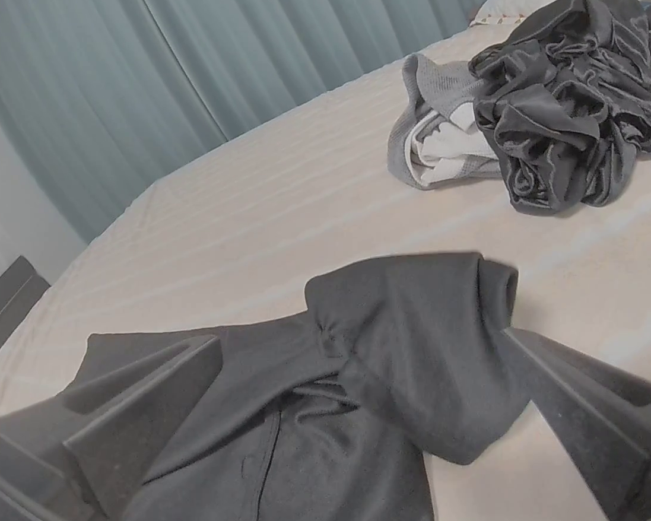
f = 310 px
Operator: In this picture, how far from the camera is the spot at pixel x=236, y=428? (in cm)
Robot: Approximately 20.1 cm
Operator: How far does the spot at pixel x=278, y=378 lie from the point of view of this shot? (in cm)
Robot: Approximately 20.5 cm
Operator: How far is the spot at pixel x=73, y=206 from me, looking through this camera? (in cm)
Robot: Approximately 194.2 cm
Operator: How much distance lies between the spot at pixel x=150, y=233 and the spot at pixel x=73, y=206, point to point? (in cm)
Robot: Approximately 194.8 cm
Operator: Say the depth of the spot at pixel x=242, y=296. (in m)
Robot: Approximately 0.324 m
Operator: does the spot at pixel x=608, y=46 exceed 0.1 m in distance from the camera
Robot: Yes
